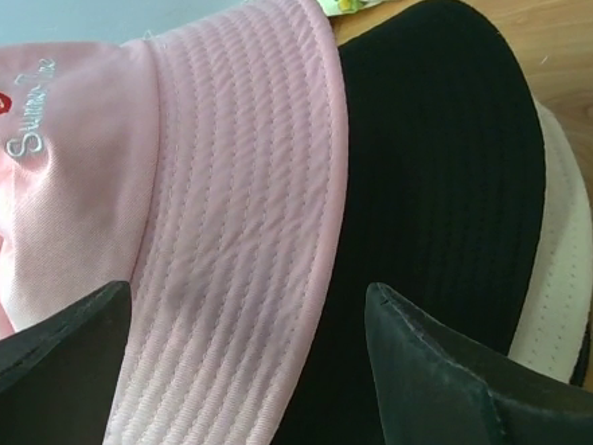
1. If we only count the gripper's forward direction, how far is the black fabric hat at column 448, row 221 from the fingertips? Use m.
0.035 meters forward.
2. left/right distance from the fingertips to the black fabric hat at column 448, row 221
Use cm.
Close to 6.7 centimeters to the right.
